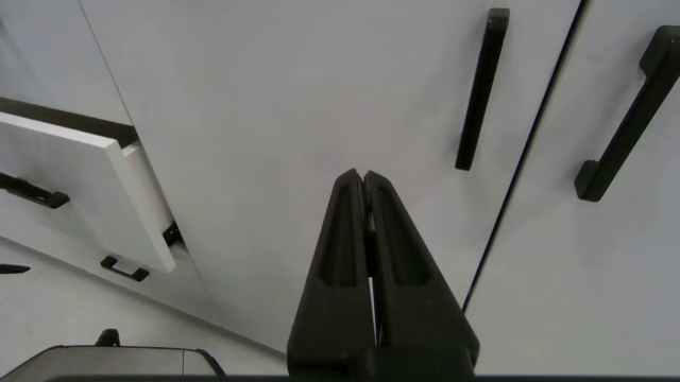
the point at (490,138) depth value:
245mm
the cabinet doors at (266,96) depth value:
296mm
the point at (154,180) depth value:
437mm
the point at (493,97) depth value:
228mm
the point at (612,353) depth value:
329mm
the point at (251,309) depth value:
565mm
